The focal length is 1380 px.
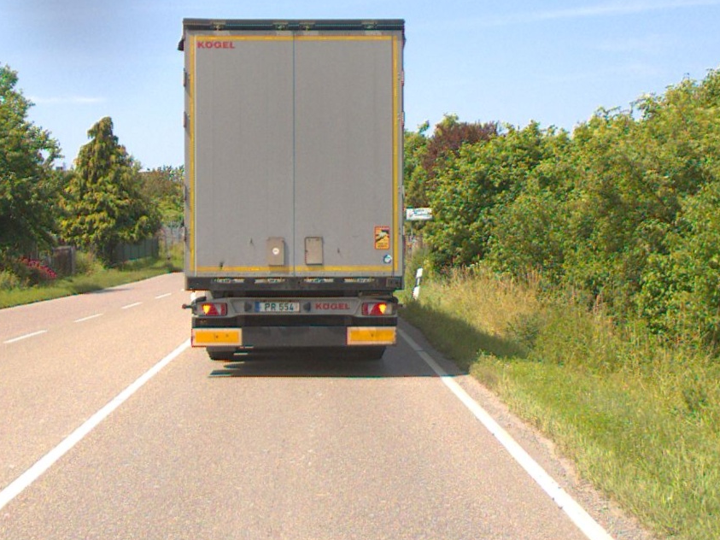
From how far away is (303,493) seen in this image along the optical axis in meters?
8.61

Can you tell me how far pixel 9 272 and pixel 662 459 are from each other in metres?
41.1

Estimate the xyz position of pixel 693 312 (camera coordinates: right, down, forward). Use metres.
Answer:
(4.34, 0.53, 18.12)

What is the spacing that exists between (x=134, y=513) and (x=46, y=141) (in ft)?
139

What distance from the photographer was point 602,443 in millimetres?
9464

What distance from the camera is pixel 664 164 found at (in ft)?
71.2

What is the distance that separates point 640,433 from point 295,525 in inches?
118

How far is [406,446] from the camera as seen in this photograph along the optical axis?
1063cm

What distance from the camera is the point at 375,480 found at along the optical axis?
29.8 feet

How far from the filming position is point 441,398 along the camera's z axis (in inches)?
542

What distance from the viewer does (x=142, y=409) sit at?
12704mm

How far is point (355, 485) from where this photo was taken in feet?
29.1

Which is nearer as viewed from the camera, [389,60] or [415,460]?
[415,460]

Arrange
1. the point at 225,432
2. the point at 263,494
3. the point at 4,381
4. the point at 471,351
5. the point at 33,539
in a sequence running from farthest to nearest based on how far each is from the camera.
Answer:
the point at 471,351, the point at 4,381, the point at 225,432, the point at 263,494, the point at 33,539

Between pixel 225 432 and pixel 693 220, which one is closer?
pixel 225 432

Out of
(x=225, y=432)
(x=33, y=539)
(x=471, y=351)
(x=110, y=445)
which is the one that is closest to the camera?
(x=33, y=539)

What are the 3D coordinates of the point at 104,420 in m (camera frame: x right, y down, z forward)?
(-2.23, 1.26, 12.02)

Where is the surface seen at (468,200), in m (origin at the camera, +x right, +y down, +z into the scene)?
(2.87, -1.75, 36.55)

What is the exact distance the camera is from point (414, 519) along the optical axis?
774cm

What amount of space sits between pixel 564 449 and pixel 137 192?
207ft

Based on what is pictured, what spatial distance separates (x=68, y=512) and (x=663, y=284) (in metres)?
14.5

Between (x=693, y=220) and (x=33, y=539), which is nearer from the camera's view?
(x=33, y=539)

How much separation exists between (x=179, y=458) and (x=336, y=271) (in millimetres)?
5811
